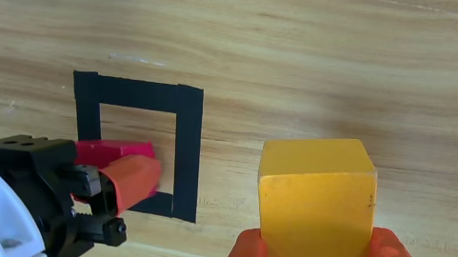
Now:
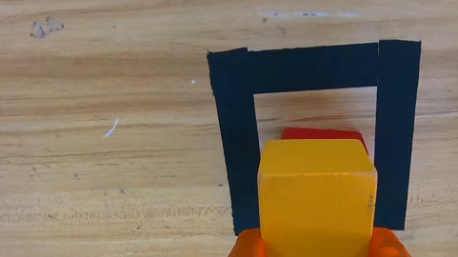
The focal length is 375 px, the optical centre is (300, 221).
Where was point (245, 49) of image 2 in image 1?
[96, 72]
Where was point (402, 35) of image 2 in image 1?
[191, 83]
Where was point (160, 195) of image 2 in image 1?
hidden
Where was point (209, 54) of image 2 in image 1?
[75, 72]
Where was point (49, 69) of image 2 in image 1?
out of view
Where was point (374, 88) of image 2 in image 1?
[175, 114]
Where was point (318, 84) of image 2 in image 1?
[140, 104]
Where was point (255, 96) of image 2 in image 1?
[100, 104]
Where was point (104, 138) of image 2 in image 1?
[3, 112]
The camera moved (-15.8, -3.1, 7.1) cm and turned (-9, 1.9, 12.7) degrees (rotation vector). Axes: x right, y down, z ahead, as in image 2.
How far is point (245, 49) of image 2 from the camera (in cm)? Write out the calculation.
Match in image 1: (96, 72)
Lens distortion: small
Without the rotation = (96, 72) rotated by (9, -1.9, -12.7) degrees = (27, 52)
Parallax in x = 27 - 245 = -218 px
Pixels from centre = 27 - 300 = -273 px
Depth = (focal length × move right - pixels from centre × move ahead) / parallax = (375 × (-15.8) - (-273) × 7.1) / (-218) = (-5925 - (-1938.3)) / (-218) = -3986.7 / (-218) = 18.3 cm
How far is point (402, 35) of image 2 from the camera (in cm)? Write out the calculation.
Match in image 1: (191, 83)
Lens distortion: small
Without the rotation = (191, 83) rotated by (9, -1.9, -12.7) degrees = (132, 42)
Parallax in x = 132 - 402 = -270 px
Pixels from centre = 132 - 300 = -168 px
Depth = (focal length × move right - pixels from centre × move ahead) / parallax = (375 × (-15.8) - (-168) × 7.1) / (-270) = (-5925 - (-1192.8)) / (-270) = -4732.2 / (-270) = 17.5 cm
